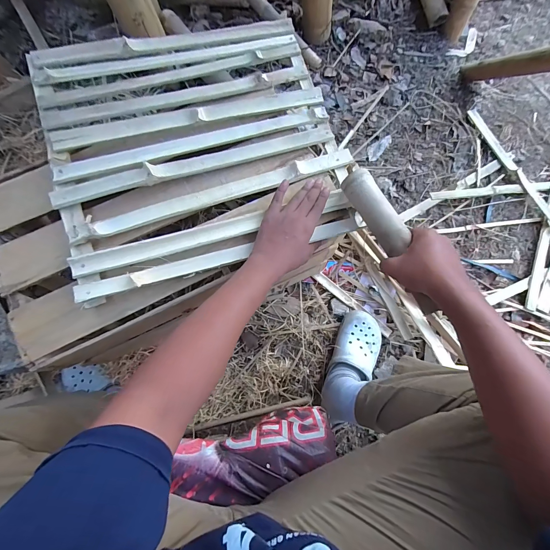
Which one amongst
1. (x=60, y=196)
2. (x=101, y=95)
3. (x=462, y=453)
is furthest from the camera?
(x=101, y=95)

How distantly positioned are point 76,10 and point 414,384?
66.91 inches

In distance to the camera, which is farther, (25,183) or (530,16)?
(530,16)

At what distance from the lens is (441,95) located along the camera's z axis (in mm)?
955

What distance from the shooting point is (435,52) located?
3.247 feet

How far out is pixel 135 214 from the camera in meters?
0.484

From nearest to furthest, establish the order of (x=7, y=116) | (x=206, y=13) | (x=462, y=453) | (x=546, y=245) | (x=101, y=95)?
(x=462, y=453) → (x=101, y=95) → (x=546, y=245) → (x=7, y=116) → (x=206, y=13)

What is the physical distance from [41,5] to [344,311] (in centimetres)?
155.6

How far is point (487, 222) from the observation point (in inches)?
33.63

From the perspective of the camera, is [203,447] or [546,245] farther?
[546,245]

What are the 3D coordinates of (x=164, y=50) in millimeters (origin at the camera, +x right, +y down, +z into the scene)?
(-218, -446, 565)

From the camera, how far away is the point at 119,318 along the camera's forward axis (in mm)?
473

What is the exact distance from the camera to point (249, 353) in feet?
2.530

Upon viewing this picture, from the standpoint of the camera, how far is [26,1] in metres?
1.026

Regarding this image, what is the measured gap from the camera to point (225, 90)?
0.537m

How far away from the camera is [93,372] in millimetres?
700

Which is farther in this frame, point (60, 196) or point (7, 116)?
point (7, 116)

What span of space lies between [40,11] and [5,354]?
49.48 inches

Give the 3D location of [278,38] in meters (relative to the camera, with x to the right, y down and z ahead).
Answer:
(0.007, -0.470, 0.566)

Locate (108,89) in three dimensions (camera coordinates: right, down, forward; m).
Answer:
(-0.310, -0.347, 0.532)

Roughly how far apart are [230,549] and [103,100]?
0.693m

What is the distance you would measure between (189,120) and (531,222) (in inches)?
38.79

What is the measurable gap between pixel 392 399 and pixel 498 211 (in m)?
0.706
